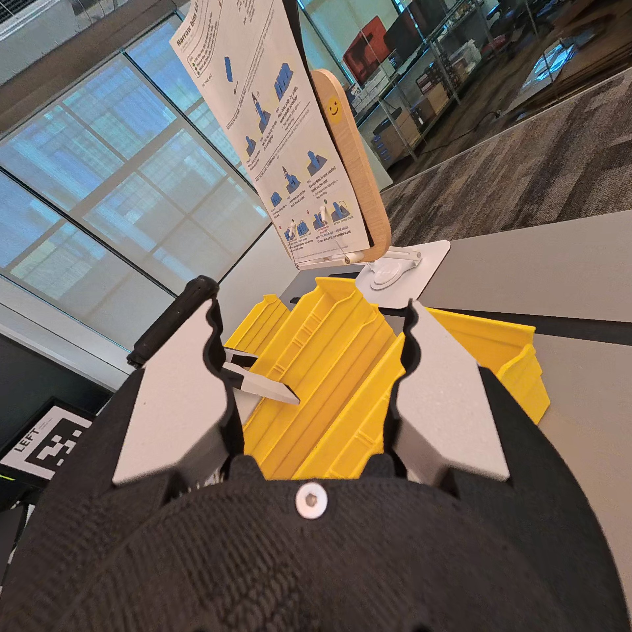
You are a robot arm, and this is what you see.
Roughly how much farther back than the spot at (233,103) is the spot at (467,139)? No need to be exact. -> around 221 cm
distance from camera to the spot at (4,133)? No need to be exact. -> around 219 cm
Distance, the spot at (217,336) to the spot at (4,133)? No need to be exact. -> around 361 cm
